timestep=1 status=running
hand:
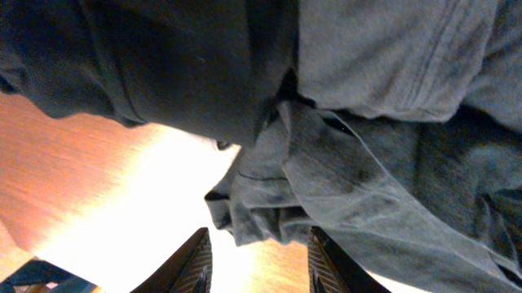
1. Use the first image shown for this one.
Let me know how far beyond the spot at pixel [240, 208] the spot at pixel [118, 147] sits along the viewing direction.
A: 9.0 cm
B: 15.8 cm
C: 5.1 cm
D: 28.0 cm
C: 5.1 cm
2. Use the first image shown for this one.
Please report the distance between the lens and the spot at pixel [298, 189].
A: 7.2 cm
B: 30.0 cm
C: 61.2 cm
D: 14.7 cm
D: 14.7 cm
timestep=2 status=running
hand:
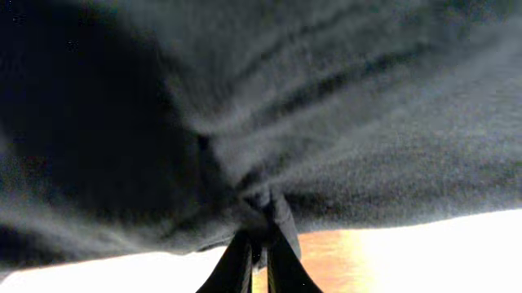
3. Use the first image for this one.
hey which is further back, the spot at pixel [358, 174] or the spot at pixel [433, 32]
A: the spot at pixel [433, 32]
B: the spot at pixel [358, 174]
B: the spot at pixel [358, 174]
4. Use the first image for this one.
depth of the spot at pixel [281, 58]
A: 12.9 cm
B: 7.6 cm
A: 12.9 cm
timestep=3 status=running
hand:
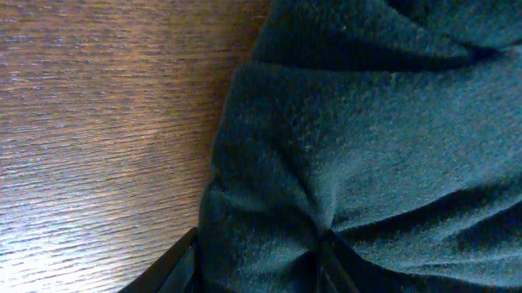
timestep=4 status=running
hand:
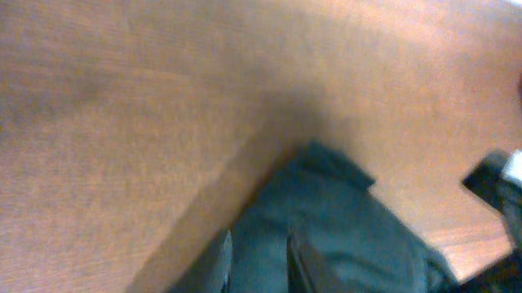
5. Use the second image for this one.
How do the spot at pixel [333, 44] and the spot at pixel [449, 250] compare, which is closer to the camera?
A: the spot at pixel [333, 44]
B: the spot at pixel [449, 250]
A: the spot at pixel [333, 44]
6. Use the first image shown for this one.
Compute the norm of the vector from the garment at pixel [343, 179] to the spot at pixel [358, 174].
0.8 cm
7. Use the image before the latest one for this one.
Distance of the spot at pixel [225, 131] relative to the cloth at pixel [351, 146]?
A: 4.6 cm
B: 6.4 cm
A: 4.6 cm
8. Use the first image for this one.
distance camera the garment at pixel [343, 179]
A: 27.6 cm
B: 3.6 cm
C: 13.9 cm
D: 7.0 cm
C: 13.9 cm
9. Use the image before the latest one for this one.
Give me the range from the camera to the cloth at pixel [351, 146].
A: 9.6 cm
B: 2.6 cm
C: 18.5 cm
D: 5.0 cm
A: 9.6 cm
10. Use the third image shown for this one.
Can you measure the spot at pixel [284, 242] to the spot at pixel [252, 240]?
1.1 cm
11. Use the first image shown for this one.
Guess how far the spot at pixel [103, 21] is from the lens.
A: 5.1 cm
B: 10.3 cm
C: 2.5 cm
B: 10.3 cm
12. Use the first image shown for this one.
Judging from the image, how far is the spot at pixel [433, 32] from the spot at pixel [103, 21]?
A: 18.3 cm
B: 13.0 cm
B: 13.0 cm
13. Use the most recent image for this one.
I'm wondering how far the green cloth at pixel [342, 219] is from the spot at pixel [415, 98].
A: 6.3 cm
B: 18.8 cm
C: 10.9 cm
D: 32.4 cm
B: 18.8 cm
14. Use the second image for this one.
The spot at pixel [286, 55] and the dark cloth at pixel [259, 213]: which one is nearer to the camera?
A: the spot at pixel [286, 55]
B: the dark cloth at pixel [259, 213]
A: the spot at pixel [286, 55]
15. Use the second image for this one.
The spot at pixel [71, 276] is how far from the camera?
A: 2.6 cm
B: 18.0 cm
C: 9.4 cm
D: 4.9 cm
B: 18.0 cm
